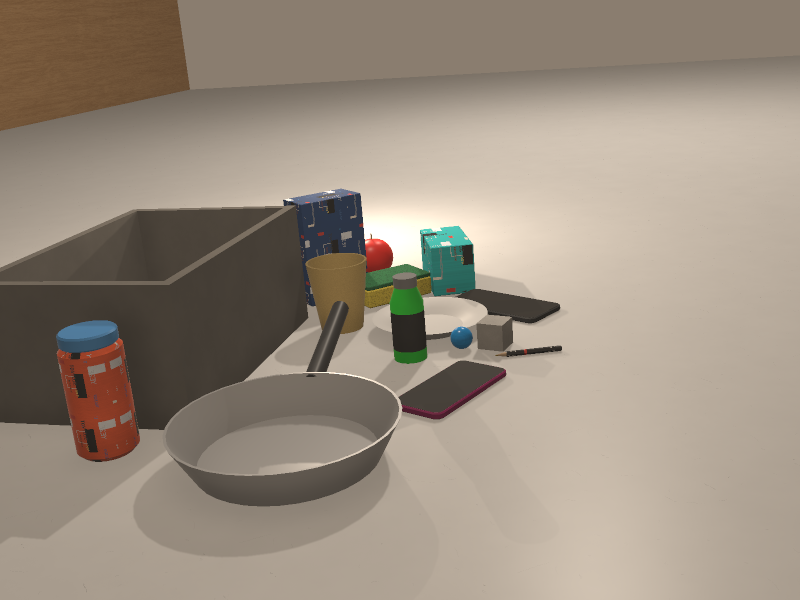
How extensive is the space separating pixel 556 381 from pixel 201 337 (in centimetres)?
41.2

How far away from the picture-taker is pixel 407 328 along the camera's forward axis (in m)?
1.155

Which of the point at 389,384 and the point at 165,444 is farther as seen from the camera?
the point at 389,384

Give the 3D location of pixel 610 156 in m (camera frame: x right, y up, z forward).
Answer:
(0.564, 0.384, 2.483)

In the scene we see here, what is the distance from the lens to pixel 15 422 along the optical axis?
1.087 metres

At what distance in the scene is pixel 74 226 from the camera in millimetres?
2148

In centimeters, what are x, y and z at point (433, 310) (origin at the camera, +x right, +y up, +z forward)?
(4.8, -1.5, 134.0)

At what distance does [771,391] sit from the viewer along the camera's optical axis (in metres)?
1.010

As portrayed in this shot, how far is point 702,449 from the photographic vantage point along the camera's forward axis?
35.35 inches

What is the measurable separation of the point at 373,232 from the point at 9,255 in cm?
75.7

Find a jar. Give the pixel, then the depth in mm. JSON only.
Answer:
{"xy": [97, 390], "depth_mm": 944}

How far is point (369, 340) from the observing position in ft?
4.143

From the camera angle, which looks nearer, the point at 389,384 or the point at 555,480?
the point at 555,480

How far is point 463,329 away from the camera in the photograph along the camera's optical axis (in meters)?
1.194

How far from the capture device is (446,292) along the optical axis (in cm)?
142.8

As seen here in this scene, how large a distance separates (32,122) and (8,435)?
4.005 meters

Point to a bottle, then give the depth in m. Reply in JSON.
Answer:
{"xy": [407, 320], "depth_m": 1.152}

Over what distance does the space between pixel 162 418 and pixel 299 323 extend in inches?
13.58

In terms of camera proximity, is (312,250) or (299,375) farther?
(312,250)
